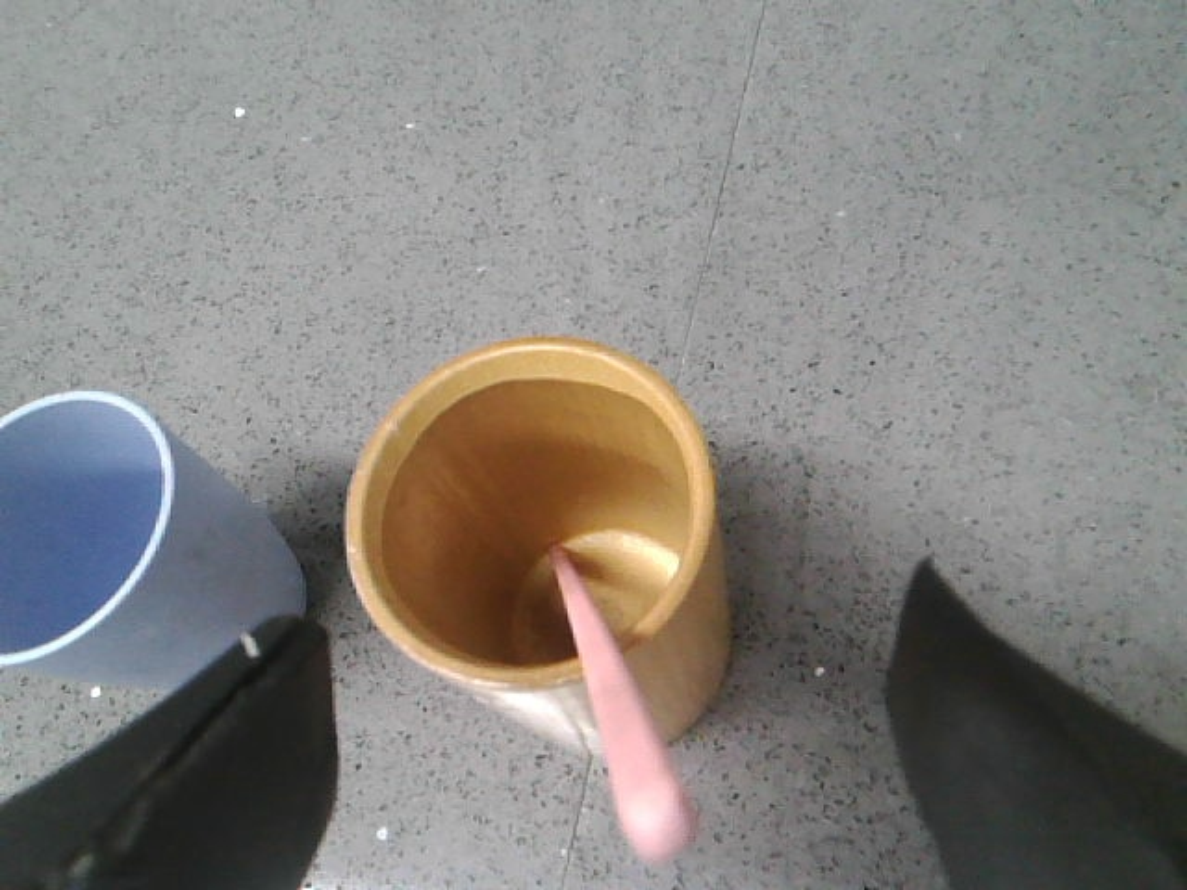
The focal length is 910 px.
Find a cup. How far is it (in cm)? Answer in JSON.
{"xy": [538, 444], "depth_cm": 25.1}
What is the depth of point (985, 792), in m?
0.091
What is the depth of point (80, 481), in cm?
28.9
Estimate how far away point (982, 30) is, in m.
0.401
